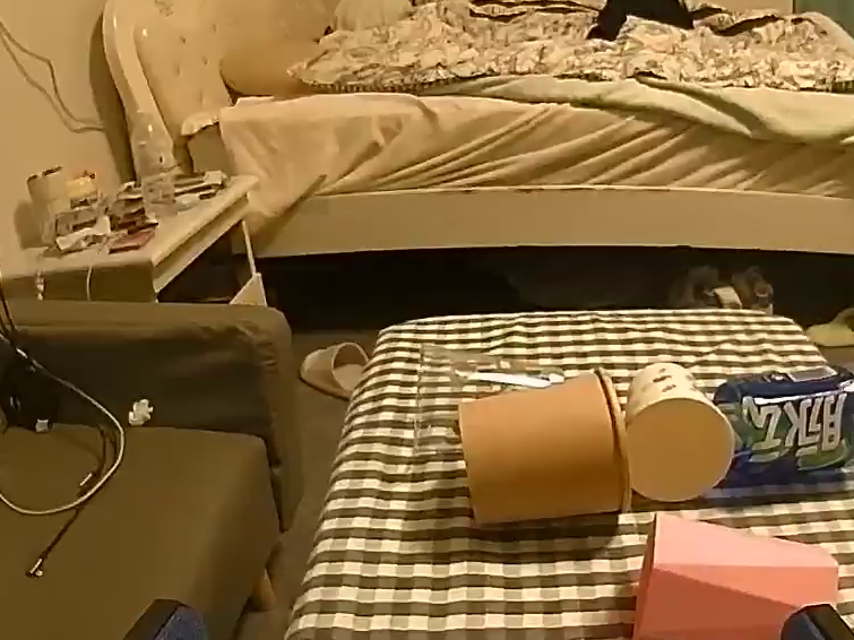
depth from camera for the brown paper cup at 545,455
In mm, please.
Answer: 374 millimetres.
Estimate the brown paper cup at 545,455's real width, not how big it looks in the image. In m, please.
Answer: 0.086 metres.
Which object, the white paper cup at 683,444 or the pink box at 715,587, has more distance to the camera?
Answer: The white paper cup.
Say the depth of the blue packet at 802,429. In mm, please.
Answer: 403 millimetres.
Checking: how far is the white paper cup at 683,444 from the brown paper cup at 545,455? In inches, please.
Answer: 3.7 inches.
